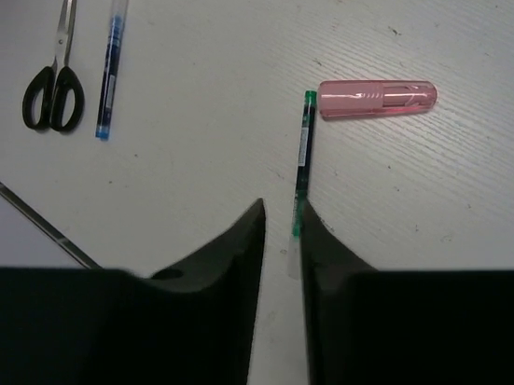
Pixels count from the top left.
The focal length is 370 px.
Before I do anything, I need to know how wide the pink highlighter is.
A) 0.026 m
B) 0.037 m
A
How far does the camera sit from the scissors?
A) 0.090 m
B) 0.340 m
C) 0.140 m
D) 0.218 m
B
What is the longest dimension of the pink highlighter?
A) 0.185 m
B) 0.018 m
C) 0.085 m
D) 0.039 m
C
